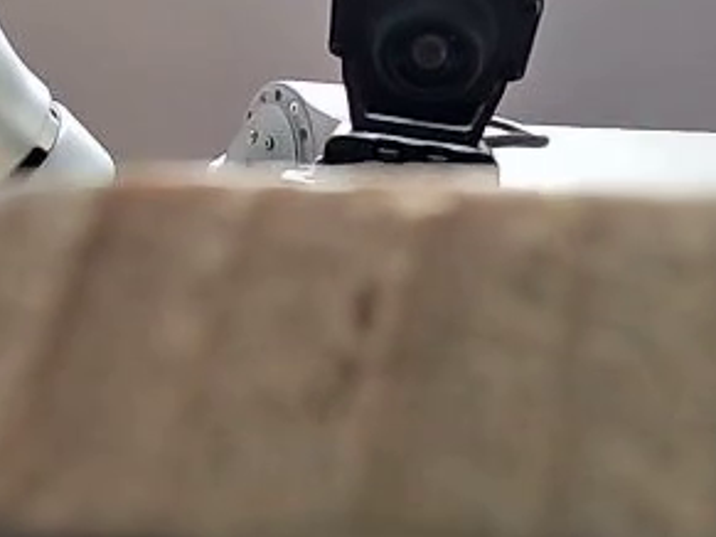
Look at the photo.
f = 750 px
Has the surface at (x=643, y=272) got more than 5 centimeters of space between it and the camera?
Yes
What's the camera depth reading for the surface at (x=301, y=392)? Reply in plain English.
From where the picture was taken, the surface at (x=301, y=392) is about 6 centimeters away.
What is the depth value of the surface at (x=67, y=353)? Reply in plain English.
In this image, the depth of the surface at (x=67, y=353) is roughly 6 centimeters.
